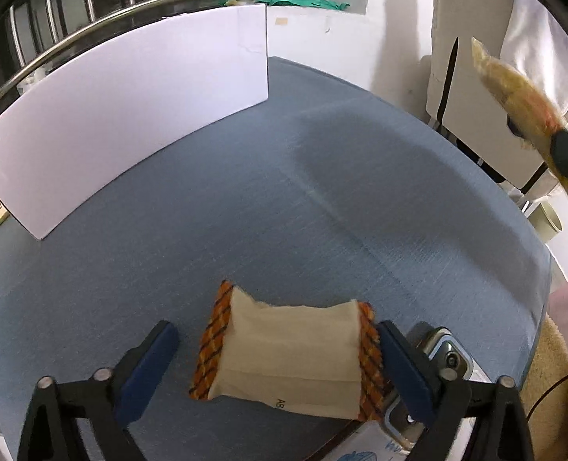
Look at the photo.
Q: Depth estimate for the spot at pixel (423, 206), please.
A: 163 millimeters
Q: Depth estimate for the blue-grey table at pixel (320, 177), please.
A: 174 millimeters
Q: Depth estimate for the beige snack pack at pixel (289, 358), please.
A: 91 millimeters
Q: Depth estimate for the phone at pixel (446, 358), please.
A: 91 millimeters
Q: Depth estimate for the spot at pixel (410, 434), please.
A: 70 millimeters
